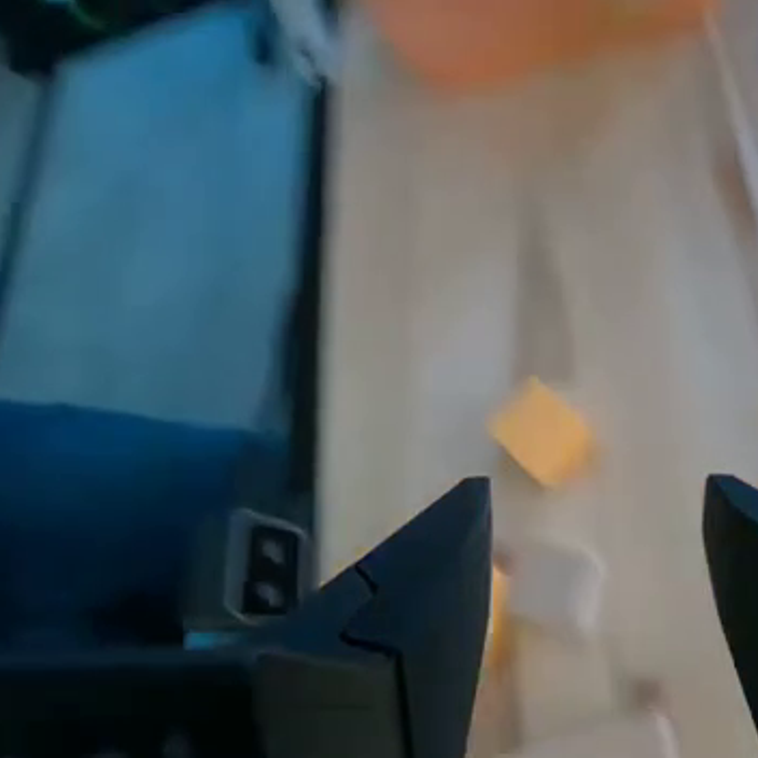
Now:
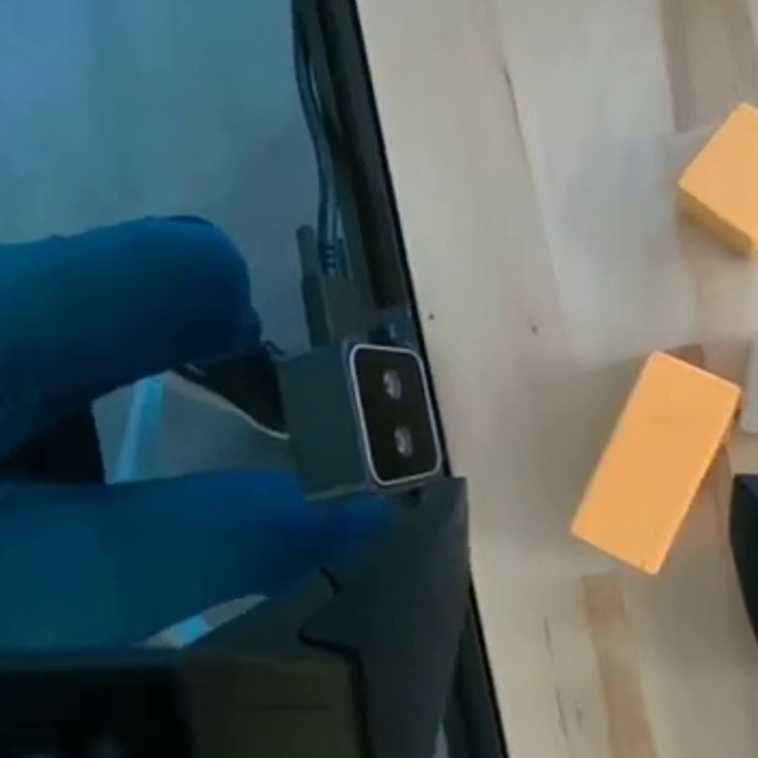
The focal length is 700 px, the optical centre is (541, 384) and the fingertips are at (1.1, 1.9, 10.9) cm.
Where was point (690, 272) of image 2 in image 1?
[507, 497]
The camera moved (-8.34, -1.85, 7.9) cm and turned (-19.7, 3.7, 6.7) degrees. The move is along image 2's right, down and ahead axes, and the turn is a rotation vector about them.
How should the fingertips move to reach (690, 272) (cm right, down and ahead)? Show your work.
Match in image 1: (507, 497)
Lens distortion: small
Corrected for the turn = (507, 497) rotated by (19.7, -3.7, -6.7) degrees = (460, 260)
Parallax in x = 460 - 690 = -230 px
Pixels from centre = 460 - 541 = -81 px
Depth = (focal length · move right - pixels from centre · move ahead) / parallax = (700 · (-8.34) - (-81) · 7.9) / (-230) = (-5838 - (-639.9)) / (-230) = -5198.1 / (-230) = 22.6 cm
Right of the camera = (x - centre x) · depth / focal length = (690 - 541) · 22.6 / 700 = 4.8 cm
Down from the camera = (y - centre y) · depth / focal length = (272 - 384) · 22.6 / 700 = -3.6 cm
From the fingertips = (right, down, depth) - fingertips = (4.8, -3.6, 22.6) - (1.1, 1.9, 10.9) = (3.7, -5.5, 11.7) cm
Would closing now pinch that exact spot? no
